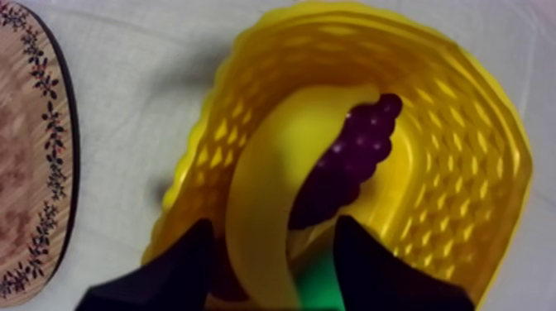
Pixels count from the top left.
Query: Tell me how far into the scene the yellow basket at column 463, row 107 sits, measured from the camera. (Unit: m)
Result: 0.170 meters
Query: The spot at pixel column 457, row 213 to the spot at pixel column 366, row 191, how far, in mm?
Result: 70 millimeters
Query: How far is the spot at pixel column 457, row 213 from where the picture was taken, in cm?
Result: 19.1 centimeters
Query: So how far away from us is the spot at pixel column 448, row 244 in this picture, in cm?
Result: 18.8 centimeters
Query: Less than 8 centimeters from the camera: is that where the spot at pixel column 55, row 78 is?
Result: No
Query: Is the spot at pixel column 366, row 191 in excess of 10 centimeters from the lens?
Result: Yes
